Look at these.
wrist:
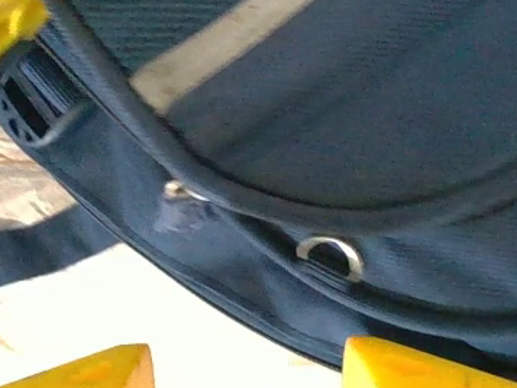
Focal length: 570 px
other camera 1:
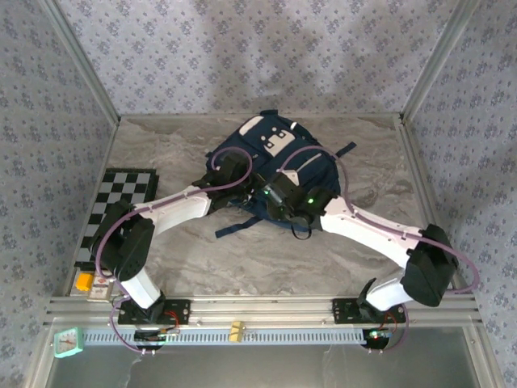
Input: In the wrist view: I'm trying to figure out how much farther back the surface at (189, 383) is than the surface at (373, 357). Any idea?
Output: 0.150 m
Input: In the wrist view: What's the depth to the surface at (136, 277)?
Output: 0.241 m
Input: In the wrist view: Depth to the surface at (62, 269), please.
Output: 0.245 m
